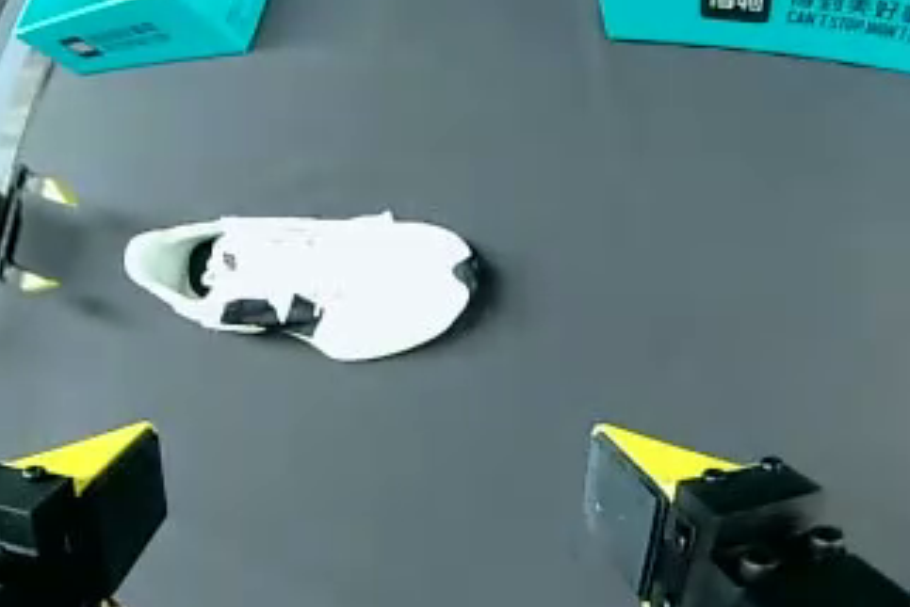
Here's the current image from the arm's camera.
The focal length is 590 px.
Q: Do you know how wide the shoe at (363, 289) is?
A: 10.1 centimetres
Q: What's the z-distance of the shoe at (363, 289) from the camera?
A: 45.3 centimetres
